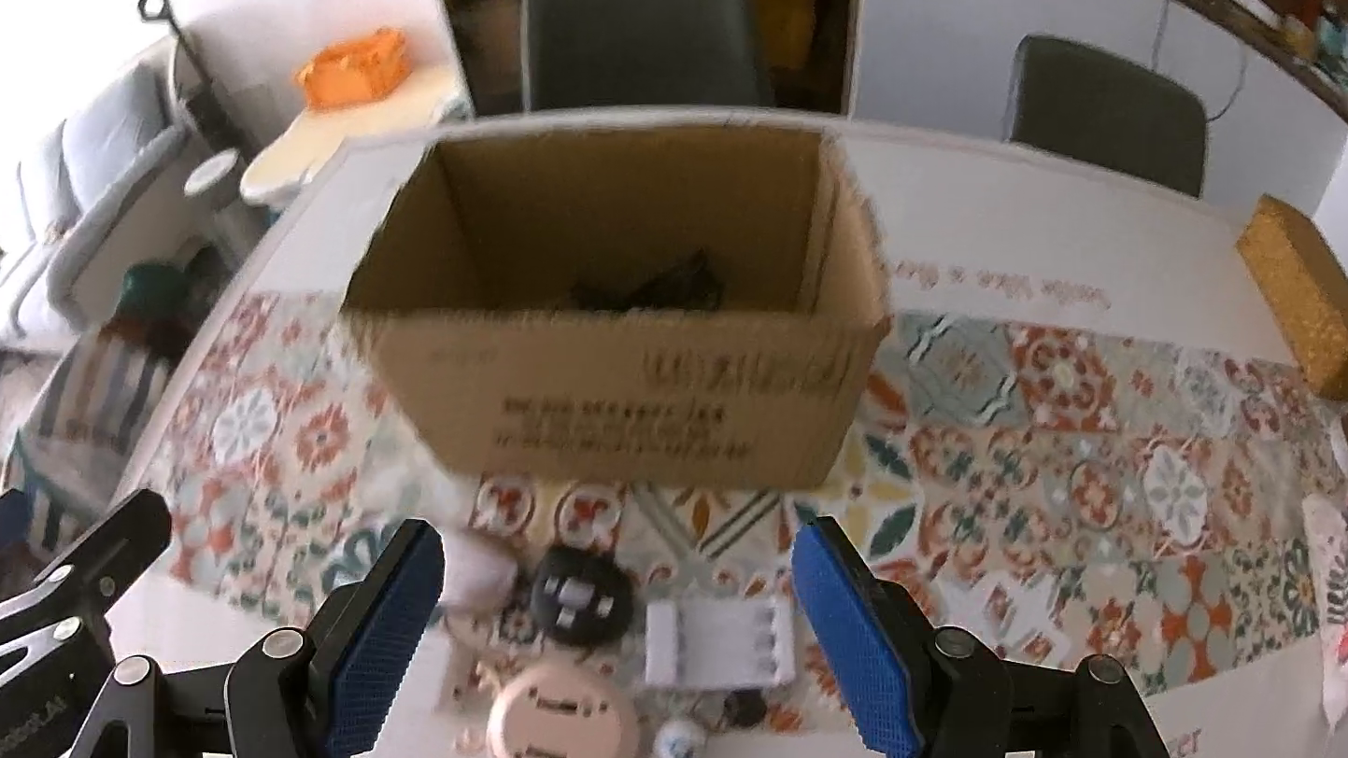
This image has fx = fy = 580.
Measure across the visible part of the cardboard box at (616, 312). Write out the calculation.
True size ~ 19.3 cm
Endpoints: (616, 130), (616, 479)
Size in the image = 479 - 130 = 349 px
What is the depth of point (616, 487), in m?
0.335
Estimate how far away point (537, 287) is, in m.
0.400
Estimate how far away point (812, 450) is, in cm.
27.1
